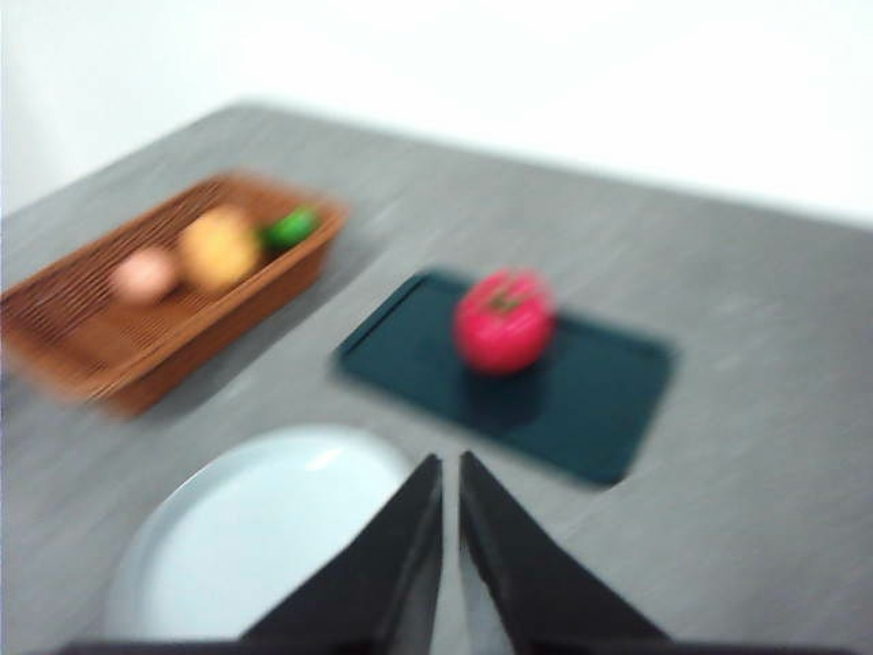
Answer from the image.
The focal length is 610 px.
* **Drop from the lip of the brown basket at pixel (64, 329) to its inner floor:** 0.059 m
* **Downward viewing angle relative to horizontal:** 41 deg
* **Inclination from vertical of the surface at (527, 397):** 89 deg
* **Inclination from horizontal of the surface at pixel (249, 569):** 2 deg
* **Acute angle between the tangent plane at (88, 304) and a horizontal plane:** 76 deg
